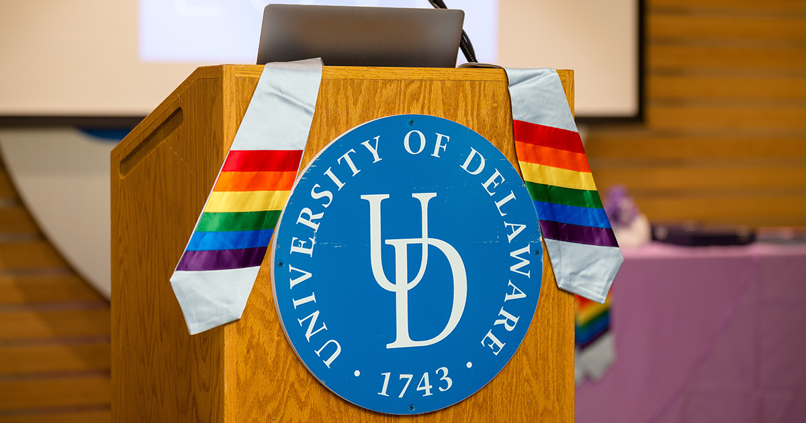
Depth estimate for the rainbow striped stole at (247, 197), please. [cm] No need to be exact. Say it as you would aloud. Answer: one hundred thirty-eight centimetres
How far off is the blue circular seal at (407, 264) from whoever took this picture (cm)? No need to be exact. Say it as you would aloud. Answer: one hundred forty-six centimetres
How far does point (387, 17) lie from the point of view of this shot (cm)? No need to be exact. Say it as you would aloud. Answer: one hundred fifty-one centimetres
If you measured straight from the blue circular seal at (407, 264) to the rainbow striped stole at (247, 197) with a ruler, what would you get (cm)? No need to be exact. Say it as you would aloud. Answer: twenty-six centimetres
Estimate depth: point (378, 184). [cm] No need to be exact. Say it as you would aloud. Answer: one hundred forty-four centimetres
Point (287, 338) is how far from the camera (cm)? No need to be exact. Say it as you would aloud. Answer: one hundred forty centimetres
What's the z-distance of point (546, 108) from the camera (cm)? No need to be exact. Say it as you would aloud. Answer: one hundred fifty-five centimetres
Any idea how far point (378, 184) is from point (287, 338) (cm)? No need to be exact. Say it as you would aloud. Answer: twenty-six centimetres
